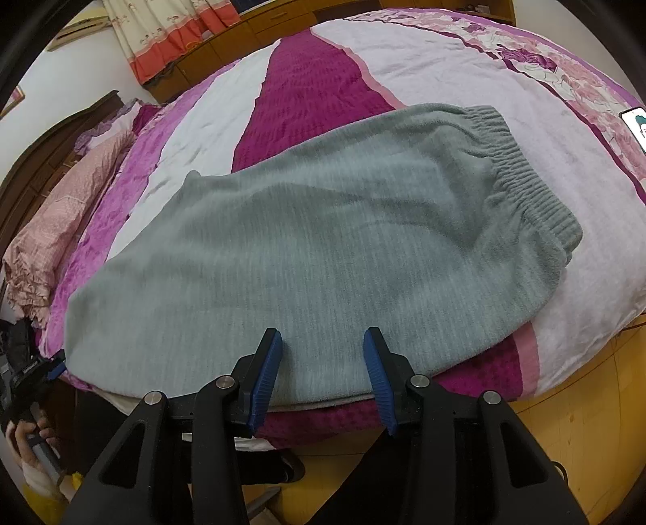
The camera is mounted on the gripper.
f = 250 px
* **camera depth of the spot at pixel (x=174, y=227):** 0.21 meters
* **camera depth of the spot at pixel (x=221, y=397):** 0.07 meters
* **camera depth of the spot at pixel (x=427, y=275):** 0.12 meters
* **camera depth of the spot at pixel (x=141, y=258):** 0.21 meters
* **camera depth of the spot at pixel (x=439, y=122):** 0.12 meters
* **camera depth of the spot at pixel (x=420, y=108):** 0.13 meters
